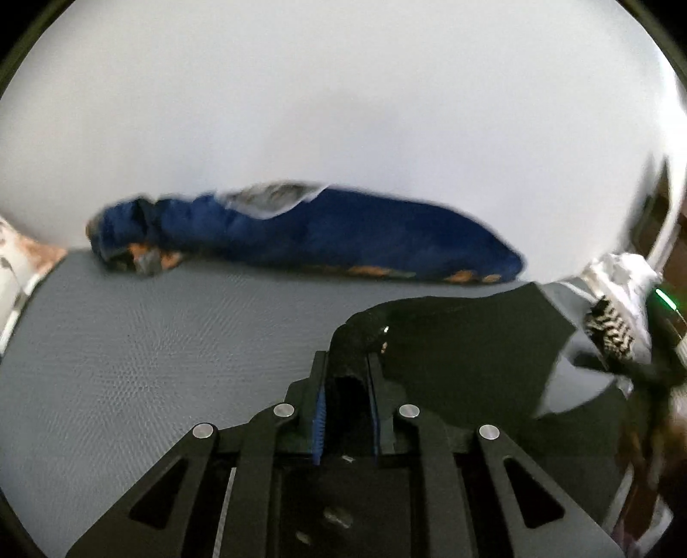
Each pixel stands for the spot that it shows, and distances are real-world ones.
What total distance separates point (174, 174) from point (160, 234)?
0.423ft

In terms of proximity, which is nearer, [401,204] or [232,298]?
[232,298]

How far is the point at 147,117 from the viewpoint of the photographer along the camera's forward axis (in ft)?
0.831

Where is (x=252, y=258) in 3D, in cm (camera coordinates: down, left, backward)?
(-4.0, 11.8, -33.3)

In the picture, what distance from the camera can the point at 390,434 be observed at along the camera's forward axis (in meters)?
0.069

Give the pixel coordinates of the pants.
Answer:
(464,356)

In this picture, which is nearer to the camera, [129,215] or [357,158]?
[129,215]

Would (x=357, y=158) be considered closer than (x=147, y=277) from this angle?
No

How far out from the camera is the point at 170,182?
33.7 centimetres

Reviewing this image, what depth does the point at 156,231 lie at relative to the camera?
0.274 metres

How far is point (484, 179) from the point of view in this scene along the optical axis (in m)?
0.463

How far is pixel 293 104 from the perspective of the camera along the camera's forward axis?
31.6 cm

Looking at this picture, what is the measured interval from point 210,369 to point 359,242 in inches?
9.43

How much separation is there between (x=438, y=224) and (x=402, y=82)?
0.799 feet

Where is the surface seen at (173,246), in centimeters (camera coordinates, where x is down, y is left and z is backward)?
(-5.5, 22.2, -29.4)

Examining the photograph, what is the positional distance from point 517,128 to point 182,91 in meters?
0.619

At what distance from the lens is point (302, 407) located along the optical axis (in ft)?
0.263

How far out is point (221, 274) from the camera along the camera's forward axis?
1.067ft
